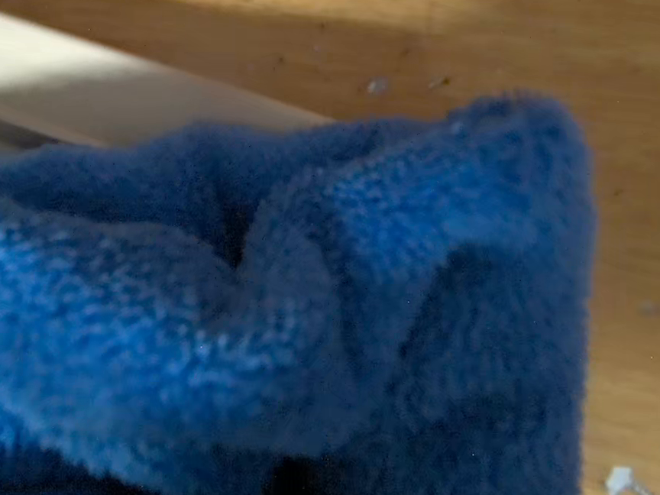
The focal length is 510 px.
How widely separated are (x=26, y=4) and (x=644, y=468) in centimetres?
15.8

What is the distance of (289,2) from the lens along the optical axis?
0.103 metres

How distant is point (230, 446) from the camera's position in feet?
0.214

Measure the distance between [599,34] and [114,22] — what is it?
0.099m

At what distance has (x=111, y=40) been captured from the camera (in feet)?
0.322

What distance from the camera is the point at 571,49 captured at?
114mm

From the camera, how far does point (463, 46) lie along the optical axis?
0.363 ft

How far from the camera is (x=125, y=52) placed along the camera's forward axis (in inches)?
3.90

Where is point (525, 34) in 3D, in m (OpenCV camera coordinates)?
(0.038, -0.041, 0.112)

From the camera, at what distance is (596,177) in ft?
0.391

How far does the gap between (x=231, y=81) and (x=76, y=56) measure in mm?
32

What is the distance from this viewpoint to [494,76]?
0.369 ft

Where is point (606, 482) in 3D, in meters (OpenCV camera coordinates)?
(0.054, 0.043, 0.129)

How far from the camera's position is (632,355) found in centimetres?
12.6

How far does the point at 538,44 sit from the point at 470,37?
0.044 feet

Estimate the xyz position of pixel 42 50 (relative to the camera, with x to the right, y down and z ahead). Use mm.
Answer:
(-59, -37, 92)
